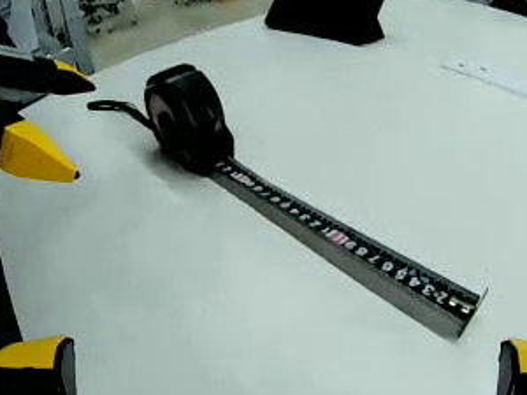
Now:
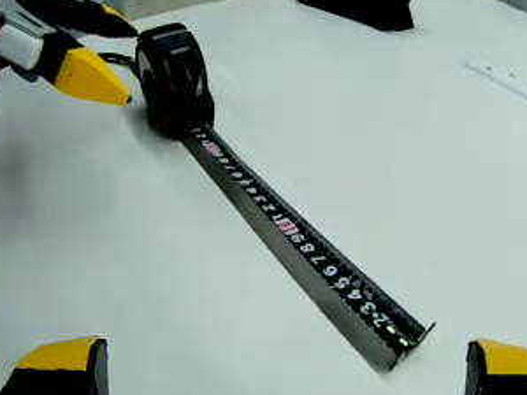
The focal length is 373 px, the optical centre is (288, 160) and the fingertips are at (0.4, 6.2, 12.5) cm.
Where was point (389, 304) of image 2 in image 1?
[444, 283]
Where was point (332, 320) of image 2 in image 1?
[399, 308]
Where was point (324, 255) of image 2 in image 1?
[378, 254]
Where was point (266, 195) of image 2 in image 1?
[308, 213]
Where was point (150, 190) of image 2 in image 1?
[192, 227]
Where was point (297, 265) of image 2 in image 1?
[356, 269]
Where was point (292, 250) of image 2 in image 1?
[349, 257]
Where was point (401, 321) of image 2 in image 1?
[458, 294]
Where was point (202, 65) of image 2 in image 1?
[218, 101]
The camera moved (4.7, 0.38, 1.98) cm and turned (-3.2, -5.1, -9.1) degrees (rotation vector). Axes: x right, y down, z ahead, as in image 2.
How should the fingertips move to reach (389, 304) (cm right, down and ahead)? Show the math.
Same point in image 1: (444, 283)
Lens distortion: too large to triangulate
Estimated depth ≈ 17.6 cm
Right of the camera ≈ 5.2 cm
Down from the camera ≈ 7.4 cm
Offset = (right, down, depth) − fingertips = (5.2, 7.4, 17.6) − (0.4, 6.2, 12.5) = (4.8, 1.2, 5.1) cm
Would the fingertips close on that exact spot? no
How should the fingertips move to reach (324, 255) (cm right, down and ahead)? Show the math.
Same point in image 1: (378, 254)
Lens distortion: small
With the camera's turn undone = (378, 254) rotated by (3.2, 5.1, 9.1) degrees = (398, 250)
Disparity in x = 398 − 324 = 74 px
Pixels from centre = 398 − 288 = 110 px
Depth = (focal length × move right − pixels from centre × move ahead) / disparity = (373 × 4.7 − 110 × 1.98) / 74 = (1753.1 − 217.8) / 74 = 1535.3 / 74 = 20.7 cm
Right of the camera ≈ 2.1 cm
Down from the camera ≈ 5.4 cm
Offset = (right, down, depth) − fingertips = (2.1, 5.4, 20.7) − (0.4, 6.2, 12.5) = (1.7, -0.8, 8.2) cm
Would the fingertips close on that exact spot? no
